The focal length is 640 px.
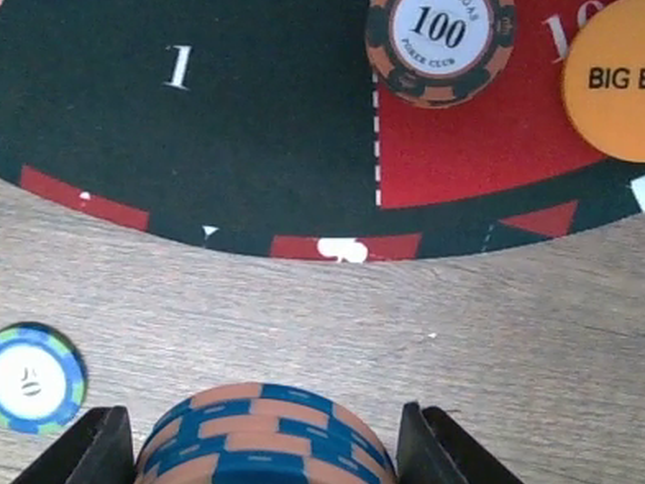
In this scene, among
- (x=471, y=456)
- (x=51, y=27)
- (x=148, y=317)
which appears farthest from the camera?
(x=148, y=317)

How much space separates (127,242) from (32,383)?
6.2cm

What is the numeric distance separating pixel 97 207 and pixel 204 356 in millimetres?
62

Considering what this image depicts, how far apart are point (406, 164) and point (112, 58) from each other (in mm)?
97

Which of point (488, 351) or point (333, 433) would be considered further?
point (488, 351)

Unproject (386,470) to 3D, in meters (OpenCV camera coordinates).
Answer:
(0.009, 0.031, 0.090)

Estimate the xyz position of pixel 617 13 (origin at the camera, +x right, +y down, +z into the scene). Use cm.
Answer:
(8.4, -6.6, 19.0)

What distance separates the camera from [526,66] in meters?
0.195

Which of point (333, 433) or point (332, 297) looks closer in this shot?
point (333, 433)

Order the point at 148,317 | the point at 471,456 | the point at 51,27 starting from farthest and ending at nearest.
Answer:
1. the point at 148,317
2. the point at 51,27
3. the point at 471,456

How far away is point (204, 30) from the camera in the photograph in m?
0.191

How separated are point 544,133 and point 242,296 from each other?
0.107 meters

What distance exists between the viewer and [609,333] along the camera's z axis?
21.6cm

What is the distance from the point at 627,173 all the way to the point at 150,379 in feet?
0.548

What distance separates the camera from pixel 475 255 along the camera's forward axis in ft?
0.690

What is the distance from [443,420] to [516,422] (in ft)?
0.484

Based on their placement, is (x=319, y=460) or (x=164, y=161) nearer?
(x=319, y=460)

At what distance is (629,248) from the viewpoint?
21.0 cm

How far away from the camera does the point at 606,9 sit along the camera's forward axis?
7.46 inches

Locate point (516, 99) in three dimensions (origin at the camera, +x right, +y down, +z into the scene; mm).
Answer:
(58, -43, 197)

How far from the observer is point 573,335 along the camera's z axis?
0.709ft

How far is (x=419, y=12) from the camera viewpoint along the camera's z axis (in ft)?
0.575

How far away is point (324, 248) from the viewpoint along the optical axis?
0.206 metres
